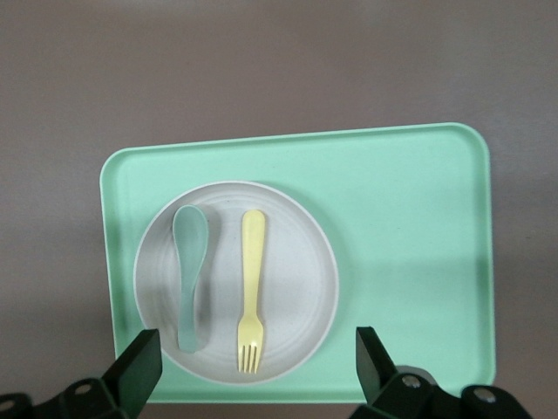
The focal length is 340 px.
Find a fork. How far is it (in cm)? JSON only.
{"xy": [251, 289], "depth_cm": 33.2}
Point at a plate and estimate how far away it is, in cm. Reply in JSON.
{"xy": [288, 263], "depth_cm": 33.4}
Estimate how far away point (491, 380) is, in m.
0.321
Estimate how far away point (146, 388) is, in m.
0.133
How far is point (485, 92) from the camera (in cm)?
31.3
